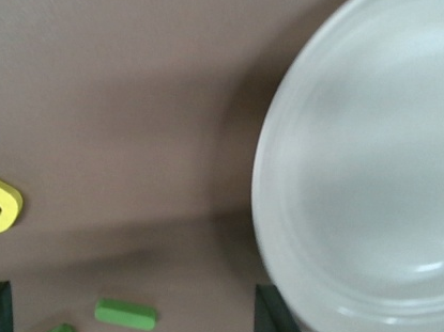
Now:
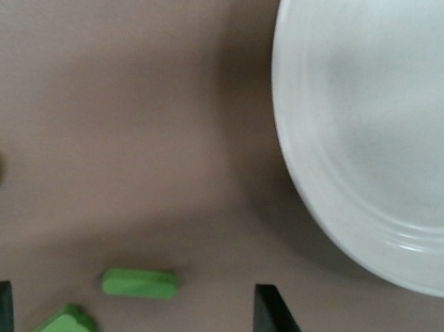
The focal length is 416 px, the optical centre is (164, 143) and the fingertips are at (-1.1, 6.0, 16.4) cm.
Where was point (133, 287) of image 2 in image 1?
[120, 317]
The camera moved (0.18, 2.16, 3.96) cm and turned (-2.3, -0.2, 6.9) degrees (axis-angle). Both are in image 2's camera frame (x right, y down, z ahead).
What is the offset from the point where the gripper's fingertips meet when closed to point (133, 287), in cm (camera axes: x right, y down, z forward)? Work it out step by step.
Match in image 1: (120, 317)
Lens distortion: small
Corrected for the turn = (120, 317) rotated by (2.3, 0.2, -6.9) degrees = (142, 302)
Parallax in y = 302 - 287 = 15 px
Pixels from centre = 302 - 143 = 159 px
Depth = (focal length * move down - pixels from centre * move ahead) / parallax = (416 * 2.16 - 159 * 3.96) / 15 = (898.56 - 629.64) / 15 = 268.92 / 15 = 17.9 cm
Right of the camera = (x - centre x) * depth / focal length = (133 - 164) * 17.9 / 416 = -1.3 cm
Down from the camera = (y - centre y) * depth / focal length = (287 - 143) * 17.9 / 416 = 6.2 cm
Offset = (right, down, depth) - fingertips = (-1.3, 6.2, 17.9) - (-1.1, 6.0, 16.4) = (-0.2, 0.2, 1.5) cm
Would closing now pinch that exact spot? maybe
